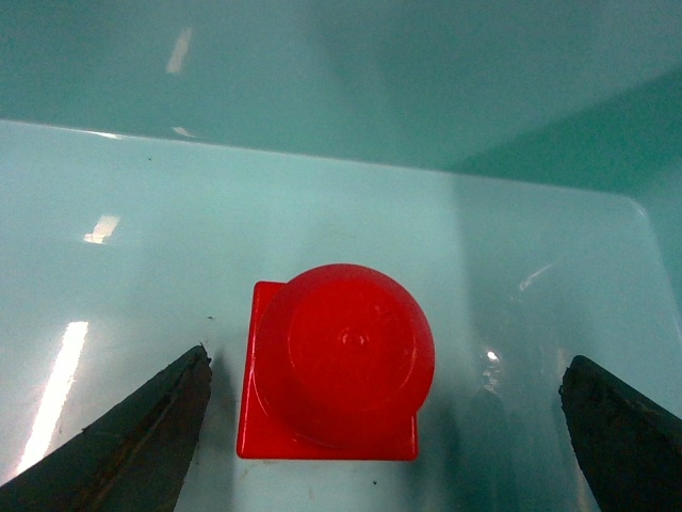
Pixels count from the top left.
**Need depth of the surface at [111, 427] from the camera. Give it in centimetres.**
7.2 cm.

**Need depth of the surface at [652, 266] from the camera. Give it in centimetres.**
Estimated at 14.6 cm.

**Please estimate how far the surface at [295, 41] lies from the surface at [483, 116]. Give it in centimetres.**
About 5.8 cm apart.

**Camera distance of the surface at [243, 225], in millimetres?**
About 127 mm from the camera.

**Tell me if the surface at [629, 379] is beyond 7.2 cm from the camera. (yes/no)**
yes

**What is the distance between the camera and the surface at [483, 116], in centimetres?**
12.5 cm.

